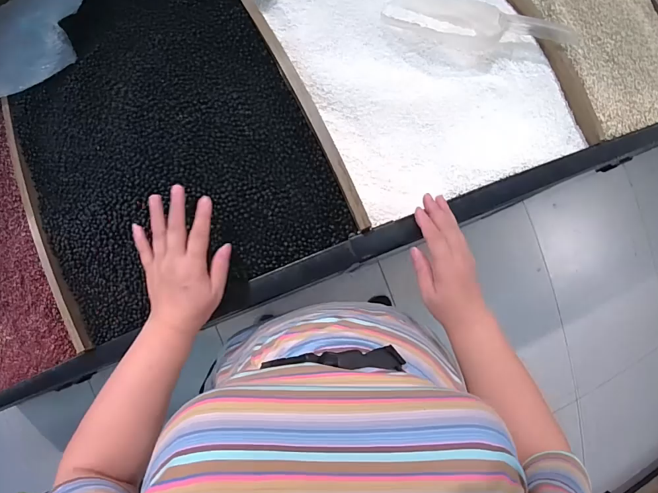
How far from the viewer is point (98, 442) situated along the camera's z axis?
12.15 inches

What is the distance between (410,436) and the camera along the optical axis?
22.5 centimetres

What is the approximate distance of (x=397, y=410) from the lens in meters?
0.236

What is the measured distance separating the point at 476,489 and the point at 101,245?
0.500 m

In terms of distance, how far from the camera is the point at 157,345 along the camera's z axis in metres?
0.388

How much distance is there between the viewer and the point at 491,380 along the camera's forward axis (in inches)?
15.32

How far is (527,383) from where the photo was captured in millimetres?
390

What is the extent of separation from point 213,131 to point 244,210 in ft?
0.359

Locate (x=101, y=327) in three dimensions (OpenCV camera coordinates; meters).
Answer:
(-0.321, 0.109, 0.505)

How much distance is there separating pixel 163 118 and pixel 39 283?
0.325 metres

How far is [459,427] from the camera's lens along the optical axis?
0.234 m

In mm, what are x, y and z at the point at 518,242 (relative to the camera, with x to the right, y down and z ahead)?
(680, -36, 1346)

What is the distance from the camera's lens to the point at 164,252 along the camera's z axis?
421mm

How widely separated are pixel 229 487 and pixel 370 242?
353 millimetres

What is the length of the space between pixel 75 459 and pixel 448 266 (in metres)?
0.436

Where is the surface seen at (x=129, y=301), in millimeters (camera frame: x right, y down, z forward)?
(-269, 70, 503)

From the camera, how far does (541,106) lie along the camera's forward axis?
1.731ft
